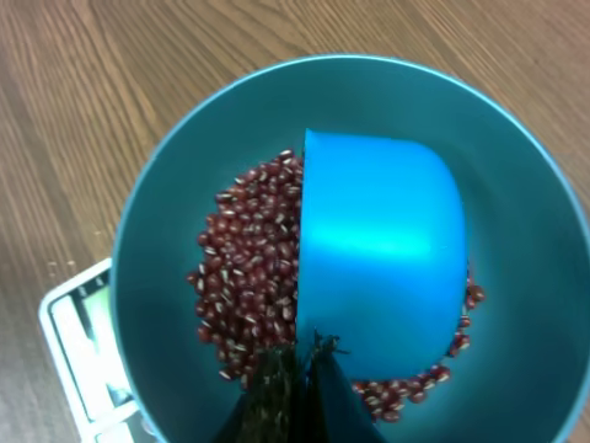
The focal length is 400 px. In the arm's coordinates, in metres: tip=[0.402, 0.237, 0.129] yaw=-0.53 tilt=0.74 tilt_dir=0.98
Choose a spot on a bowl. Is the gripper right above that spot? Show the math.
Bowl: at (510, 399)
Where the gripper would land: (296, 355)
Gap right in the image ≈ 0.078 m
Gap up in the image ≈ -0.015 m
Image right, in the arm's axes = (cos(yaw), sin(yaw)) = (cos(-0.53), sin(-0.53)) = (0.863, -0.506)
Image up, in the arm's axes = (-sin(yaw), cos(yaw)) = (0.506, 0.863)
Move = gap right × image right + gap up × image up = 0.078 × (0.863, -0.506) + (-0.015) × (0.506, 0.863) = (0.060, -0.052) m
New position = tip + move = (0.402, 0.237) + (0.060, -0.052) = (0.462, 0.185) m
Length of the move = √(0.060² + (-0.052)²) = 0.079 m
Lined up (within 0.02 m)? 0.079 ≥ 0.02, so no
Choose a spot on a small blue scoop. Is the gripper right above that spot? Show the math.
Small blue scoop: at (365, 288)
Where the gripper would land: (296, 355)
Gap right in the image ≈ 0.014 m
Gap up in the image ≈ 0.018 m
Image right, in the arm's axes = (cos(yaw), sin(yaw)) = (cos(-0.53), sin(-0.53)) = (0.863, -0.506)
Image up, in the arm's axes = (-sin(yaw), cos(yaw)) = (0.506, 0.863)
Move = gap right × image right + gap up × image up = 0.014 × (0.863, -0.506) + 0.018 × (0.506, 0.863) = (0.021, 0.008) m
New position = tip + move = (0.402, 0.237) + (0.021, 0.008) = (0.423, 0.245) m
Length of the move = √(0.021² + 0.008²) = 0.022 m
Lined up (within 0.02 m)? 0.022 ≥ 0.02, so no
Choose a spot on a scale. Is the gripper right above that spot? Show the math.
Scale: at (75, 305)
Where the gripper would land: (296, 355)
Gap right in the image ≈ -0.119 m
Gap up in the image ≈ 0.025 m
Image right, in the arm's axes = (cos(yaw), sin(yaw)) = (cos(-0.53), sin(-0.53)) = (0.863, -0.506)
Image up, in the arm's axes = (-sin(yaw), cos(yaw)) = (0.506, 0.863)
Move = gap right × image right + gap up × image up = -0.119 × (0.863, -0.506) + 0.025 × (0.506, 0.863) = (-0.090, 0.082) m
New position = tip + move = (0.402, 0.237) + (-0.090, 0.082) = (0.312, 0.319) m
Length of the move = √((-0.090)² + 0.082²) = 0.122 m
Lined up (within 0.02 m)? 0.122 ≥ 0.02, so no
